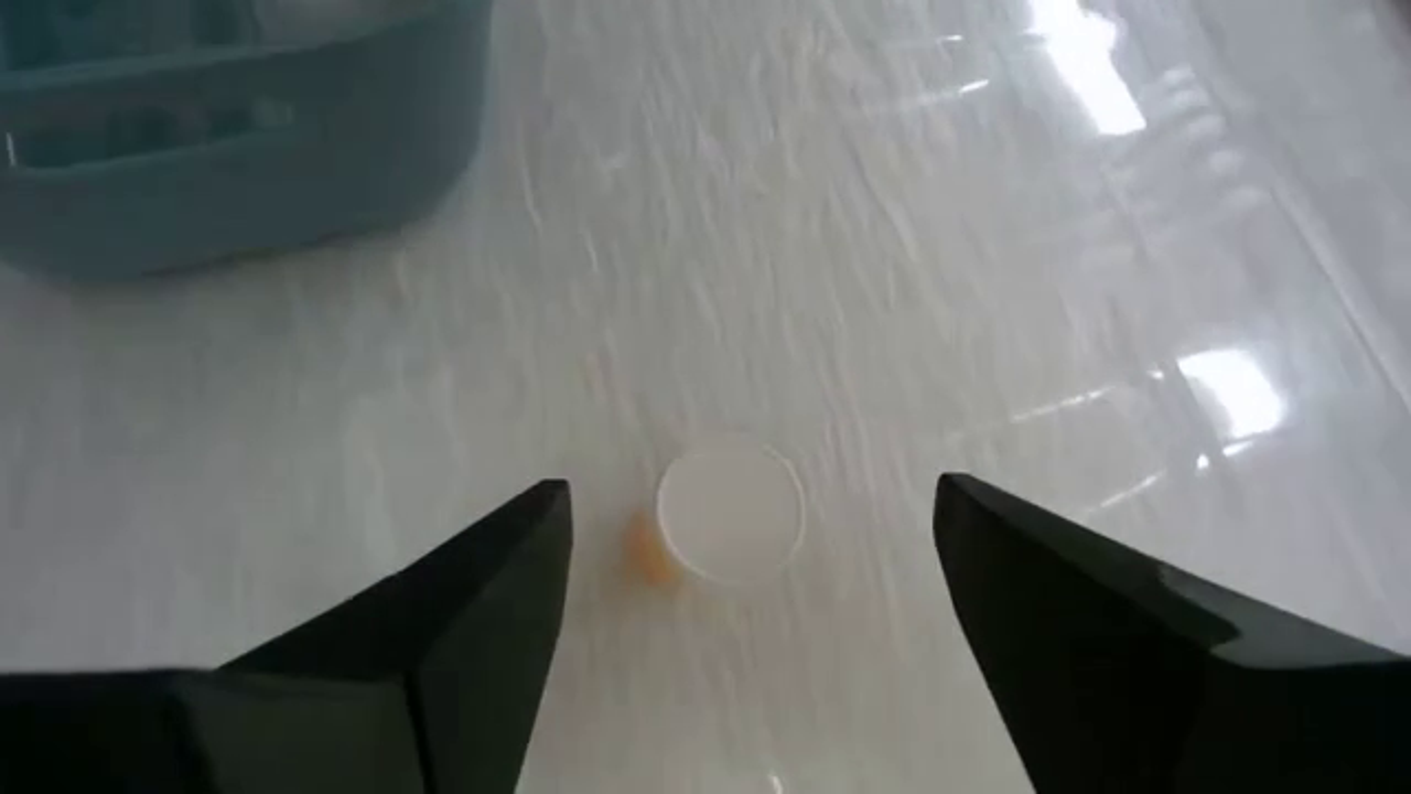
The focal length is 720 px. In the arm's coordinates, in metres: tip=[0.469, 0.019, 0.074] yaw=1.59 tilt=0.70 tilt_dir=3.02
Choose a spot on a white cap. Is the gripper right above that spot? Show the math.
White cap: at (728, 512)
Going straight down, the gripper lands at: (759, 525)
Offset right in the picture ≈ -0.005 m
Offset up in the picture ≈ 0.002 m
Picture right, in the arm's axes = (cos(yaw), sin(yaw)) = (cos(1.59), sin(1.59)) = (-0.019, 1.000)
Picture up, in the arm's axes = (-sin(yaw), cos(yaw)) = (-1.000, -0.019)
Move = offset right * picture right + offset up * picture up = -0.005 * (-0.019, 1.000) + 0.002 * (-1.000, -0.019) = (-0.002, -0.005) m
New position = tip + move = (0.469, 0.019) + (-0.002, -0.005) = (0.467, 0.014) m
Length of the move = sqrt((-0.002)^2 + (-0.005)^2) = 0.005 m
Lined up (within 0.02 m)? 0.005 < 0.02, so yes
